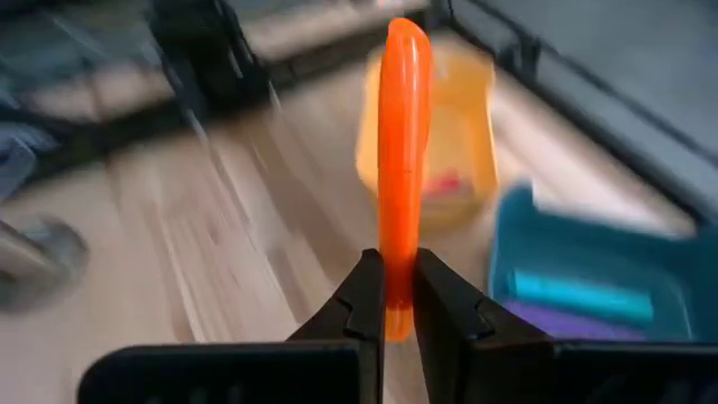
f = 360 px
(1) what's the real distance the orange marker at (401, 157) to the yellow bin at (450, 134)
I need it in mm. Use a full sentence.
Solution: As the crow flies, the orange marker at (401, 157) to the yellow bin at (450, 134) is 389 mm.
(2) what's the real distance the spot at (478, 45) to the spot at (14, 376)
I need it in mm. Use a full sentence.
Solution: As the crow flies, the spot at (478, 45) to the spot at (14, 376) is 665 mm.
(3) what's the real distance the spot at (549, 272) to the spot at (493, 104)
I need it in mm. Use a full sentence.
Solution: As the crow flies, the spot at (549, 272) to the spot at (493, 104) is 247 mm.
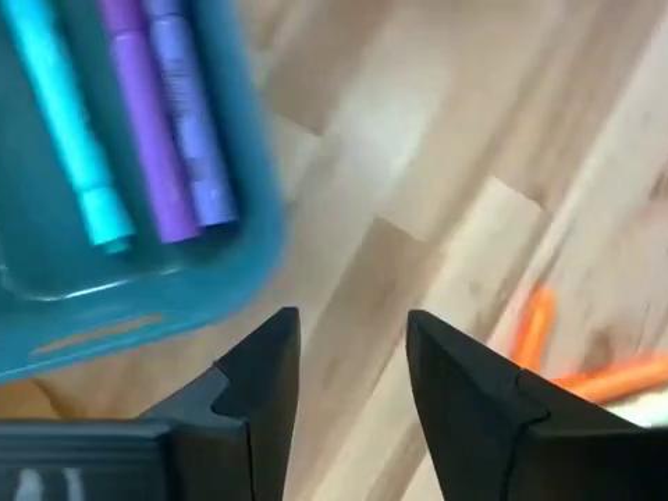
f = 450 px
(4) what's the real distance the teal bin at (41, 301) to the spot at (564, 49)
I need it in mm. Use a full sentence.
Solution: As the crow flies, the teal bin at (41, 301) to the spot at (564, 49) is 287 mm.
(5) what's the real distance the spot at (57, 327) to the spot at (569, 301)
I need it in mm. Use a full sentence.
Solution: As the crow flies, the spot at (57, 327) to the spot at (569, 301) is 247 mm.
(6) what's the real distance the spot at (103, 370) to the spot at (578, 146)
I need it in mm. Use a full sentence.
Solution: As the crow flies, the spot at (103, 370) to the spot at (578, 146) is 269 mm.
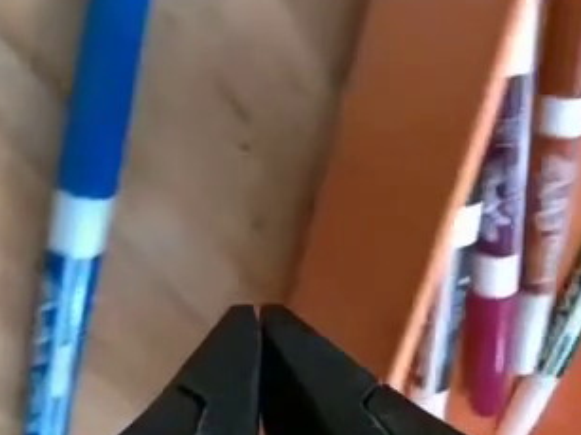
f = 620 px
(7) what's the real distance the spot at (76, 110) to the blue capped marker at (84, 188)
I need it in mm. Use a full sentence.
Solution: As the crow flies, the spot at (76, 110) to the blue capped marker at (84, 188) is 15 mm.
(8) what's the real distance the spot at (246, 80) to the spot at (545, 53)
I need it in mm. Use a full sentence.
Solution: As the crow flies, the spot at (246, 80) to the spot at (545, 53) is 77 mm.
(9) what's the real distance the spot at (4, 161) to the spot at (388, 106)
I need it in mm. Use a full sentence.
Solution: As the crow flies, the spot at (4, 161) to the spot at (388, 106) is 75 mm.
